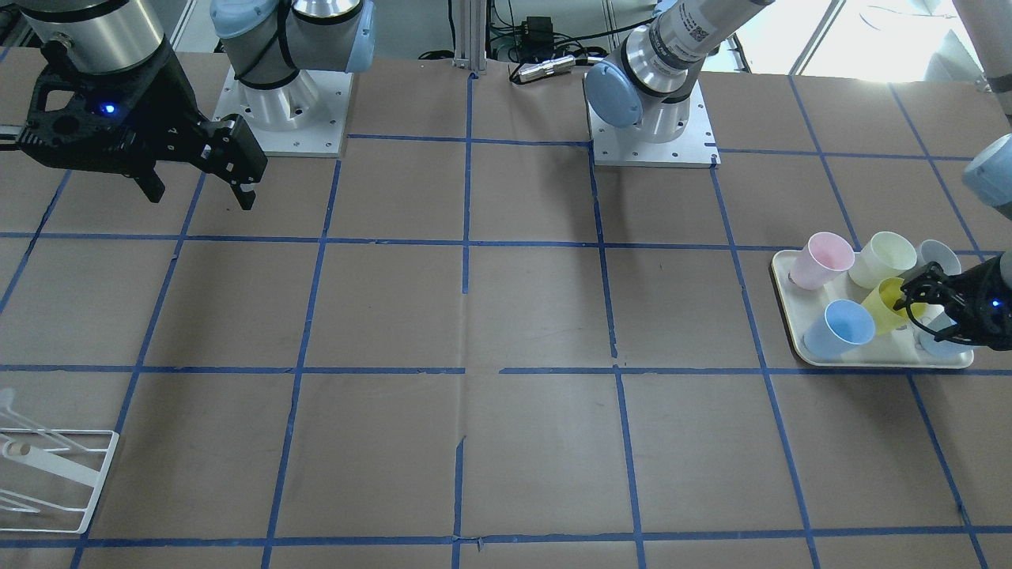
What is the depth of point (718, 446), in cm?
81.5
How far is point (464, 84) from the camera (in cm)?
116.3
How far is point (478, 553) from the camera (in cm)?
72.5
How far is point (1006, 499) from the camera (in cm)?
79.6
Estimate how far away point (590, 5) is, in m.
2.396
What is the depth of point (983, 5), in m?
0.628
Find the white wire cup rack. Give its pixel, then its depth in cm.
(20, 452), 59.9 cm
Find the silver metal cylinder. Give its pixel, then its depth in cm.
(531, 73), 116.8 cm
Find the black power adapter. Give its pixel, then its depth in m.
(539, 27), 2.284 m
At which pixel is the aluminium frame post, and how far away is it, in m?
(470, 54), 1.160 m
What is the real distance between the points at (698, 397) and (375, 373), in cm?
49.9
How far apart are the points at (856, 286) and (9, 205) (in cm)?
147.9
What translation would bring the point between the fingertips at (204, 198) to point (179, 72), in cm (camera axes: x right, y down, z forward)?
4.5, -8.1, -11.8
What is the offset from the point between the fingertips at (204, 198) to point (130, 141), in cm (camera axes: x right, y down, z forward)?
3.9, -1.3, -16.6
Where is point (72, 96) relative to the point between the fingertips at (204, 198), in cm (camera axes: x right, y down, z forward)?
0.0, -4.4, -16.8
